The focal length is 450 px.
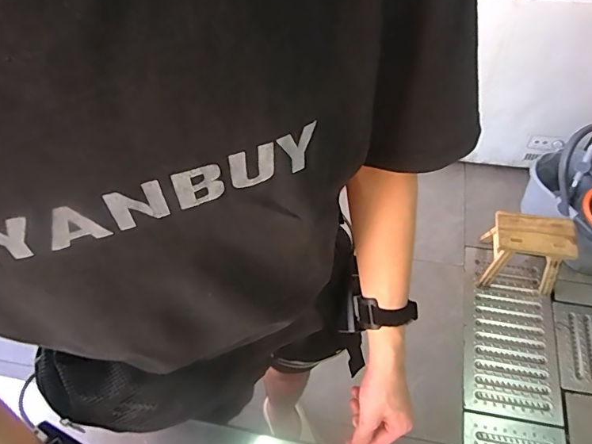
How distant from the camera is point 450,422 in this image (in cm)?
129.2

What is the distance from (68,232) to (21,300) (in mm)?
82

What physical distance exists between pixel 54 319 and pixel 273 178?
0.184 m

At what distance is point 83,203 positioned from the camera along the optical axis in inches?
9.58

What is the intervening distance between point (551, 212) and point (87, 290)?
4.977ft

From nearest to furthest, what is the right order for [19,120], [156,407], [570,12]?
[19,120], [156,407], [570,12]

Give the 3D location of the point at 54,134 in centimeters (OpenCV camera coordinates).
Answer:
(-10.6, -3.9, 20.5)

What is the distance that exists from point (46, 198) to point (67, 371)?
282 mm

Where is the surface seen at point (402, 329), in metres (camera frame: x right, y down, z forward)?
(0.118, 0.119, 0.489)

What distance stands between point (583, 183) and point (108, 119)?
169.2cm

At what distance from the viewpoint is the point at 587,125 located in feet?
4.681

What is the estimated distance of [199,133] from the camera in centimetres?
23.1

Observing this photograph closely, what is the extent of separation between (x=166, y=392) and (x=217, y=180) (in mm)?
284

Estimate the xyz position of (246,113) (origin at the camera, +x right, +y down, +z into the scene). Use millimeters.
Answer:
(-26, -57, 236)

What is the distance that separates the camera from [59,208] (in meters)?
0.241

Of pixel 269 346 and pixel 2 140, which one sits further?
pixel 269 346

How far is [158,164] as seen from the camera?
0.781 feet

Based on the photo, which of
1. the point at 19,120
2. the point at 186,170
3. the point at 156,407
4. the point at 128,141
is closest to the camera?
the point at 19,120

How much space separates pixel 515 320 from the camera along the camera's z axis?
1431 millimetres

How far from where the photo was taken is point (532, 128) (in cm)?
157.7

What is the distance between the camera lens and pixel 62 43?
177 mm

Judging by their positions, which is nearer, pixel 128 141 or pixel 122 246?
pixel 128 141

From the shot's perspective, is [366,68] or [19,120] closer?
[19,120]
